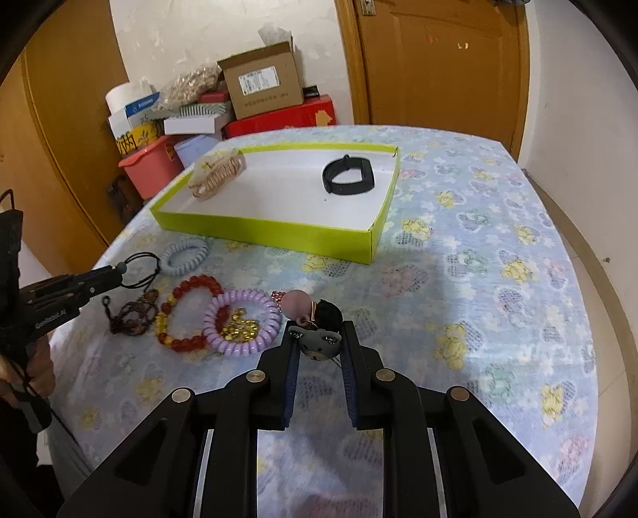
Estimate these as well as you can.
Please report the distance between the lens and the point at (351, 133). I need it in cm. 37.0 cm
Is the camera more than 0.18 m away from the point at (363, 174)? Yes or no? yes
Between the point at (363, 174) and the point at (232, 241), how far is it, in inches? 5.8 in
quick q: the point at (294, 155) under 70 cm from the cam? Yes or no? yes
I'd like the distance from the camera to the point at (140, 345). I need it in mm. 163 mm
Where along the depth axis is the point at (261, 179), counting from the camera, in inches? 11.9 in
